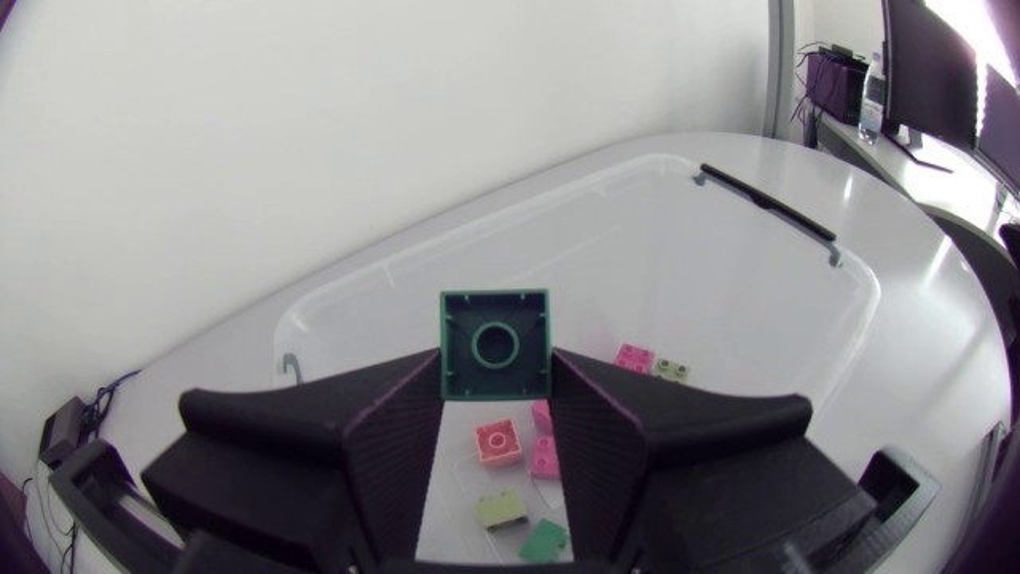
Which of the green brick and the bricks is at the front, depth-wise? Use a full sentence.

The green brick and the bricks differ in depth, and the closer of them is the green brick.

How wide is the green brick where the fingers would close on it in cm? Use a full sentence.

The estimated width of the green brick is 3.1 cm.

